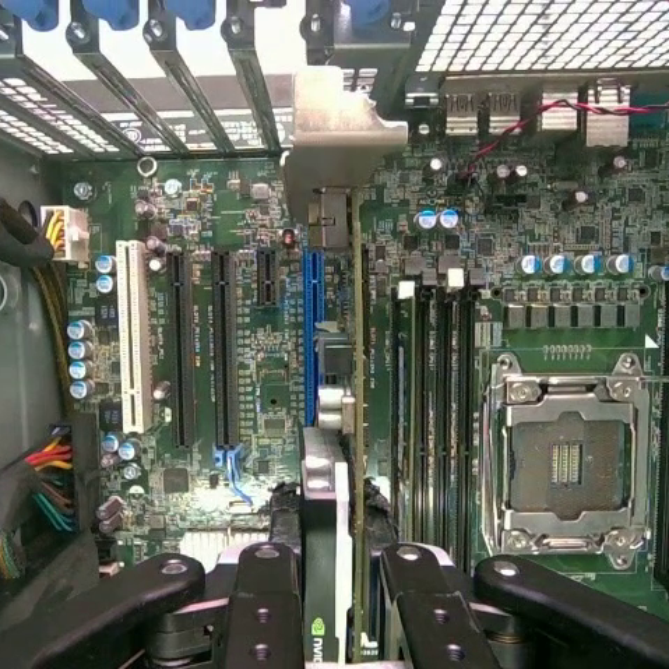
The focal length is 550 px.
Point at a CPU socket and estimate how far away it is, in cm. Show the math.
Position in the image: (563, 437)
Edge pixels: (565, 375), (565, 552)
Span in pixels = 552 - 375 = 177 px
Real span ≈ 8.4 cm
Distance from the camera = focal length × real span / span in pixels = 550 × 8.4 / 177 = 26.1 cm
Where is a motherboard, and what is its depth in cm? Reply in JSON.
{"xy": [555, 305], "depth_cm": 24.8}
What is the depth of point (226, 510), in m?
0.261
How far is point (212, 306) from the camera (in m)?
0.249
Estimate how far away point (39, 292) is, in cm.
24.5
